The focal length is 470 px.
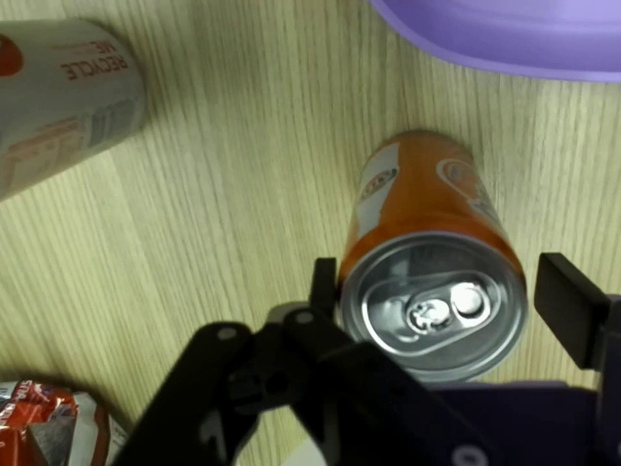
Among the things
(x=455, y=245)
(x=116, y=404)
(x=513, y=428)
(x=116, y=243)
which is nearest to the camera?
(x=513, y=428)

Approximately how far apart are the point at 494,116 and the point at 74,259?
0.238 metres

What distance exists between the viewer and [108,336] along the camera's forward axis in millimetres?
302

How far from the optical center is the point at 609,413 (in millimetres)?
73

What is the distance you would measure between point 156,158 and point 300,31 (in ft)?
0.315

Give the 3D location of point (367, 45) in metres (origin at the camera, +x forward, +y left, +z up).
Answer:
(0.202, -0.025, 0.081)

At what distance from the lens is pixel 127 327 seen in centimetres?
29.7

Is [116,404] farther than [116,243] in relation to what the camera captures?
Yes

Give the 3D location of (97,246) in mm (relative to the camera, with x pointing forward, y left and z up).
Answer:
(273, 117, -8)

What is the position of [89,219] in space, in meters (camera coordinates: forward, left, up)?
(0.266, 0.118, 0.007)

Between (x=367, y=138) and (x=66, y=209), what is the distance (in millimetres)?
167

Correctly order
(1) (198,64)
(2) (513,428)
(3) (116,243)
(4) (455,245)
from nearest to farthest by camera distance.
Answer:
(2) (513,428), (4) (455,245), (1) (198,64), (3) (116,243)

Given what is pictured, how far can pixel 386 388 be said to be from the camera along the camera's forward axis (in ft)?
0.269

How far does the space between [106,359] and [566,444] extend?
29.5 centimetres

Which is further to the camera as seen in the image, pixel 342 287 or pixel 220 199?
pixel 220 199

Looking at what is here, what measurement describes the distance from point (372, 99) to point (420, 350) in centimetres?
11.8

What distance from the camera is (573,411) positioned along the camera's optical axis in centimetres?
8.2

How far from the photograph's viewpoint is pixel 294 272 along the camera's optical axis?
0.259 meters

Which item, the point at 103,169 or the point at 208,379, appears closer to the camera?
the point at 208,379

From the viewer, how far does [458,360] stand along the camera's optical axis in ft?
0.468

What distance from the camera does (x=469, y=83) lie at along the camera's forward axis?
0.201m

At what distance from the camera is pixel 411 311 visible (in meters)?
0.140
